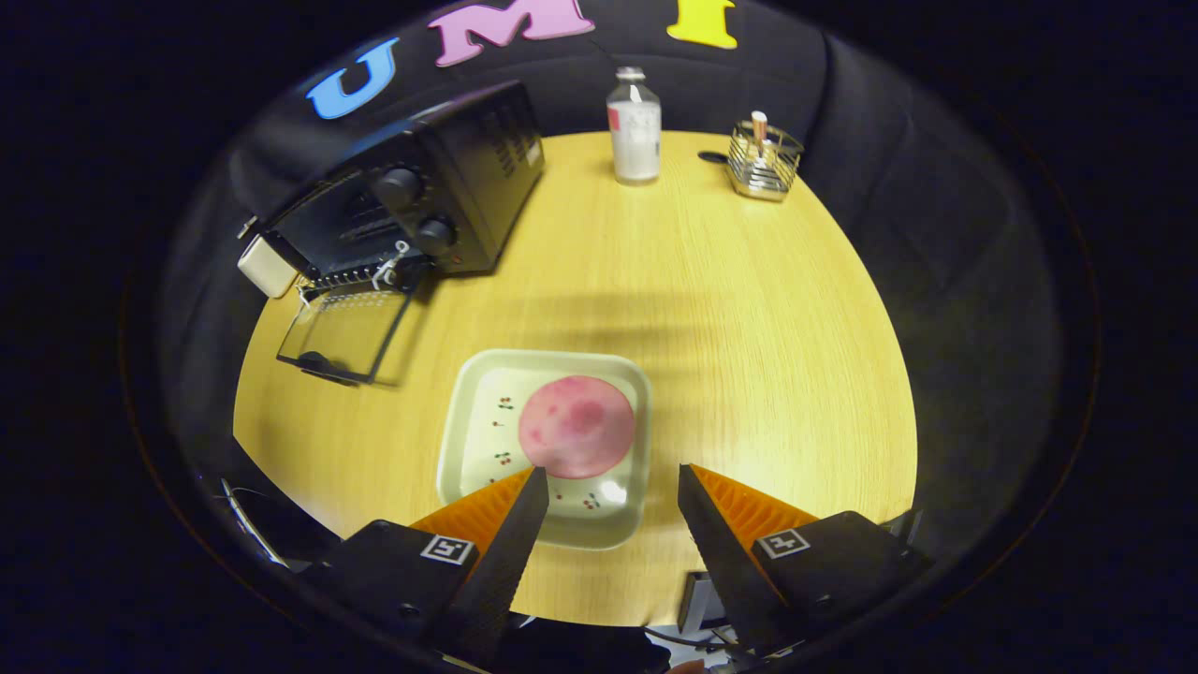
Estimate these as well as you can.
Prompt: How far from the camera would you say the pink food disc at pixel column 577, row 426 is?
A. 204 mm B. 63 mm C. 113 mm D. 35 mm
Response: A

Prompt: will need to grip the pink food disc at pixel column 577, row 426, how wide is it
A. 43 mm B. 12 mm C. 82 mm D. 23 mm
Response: C

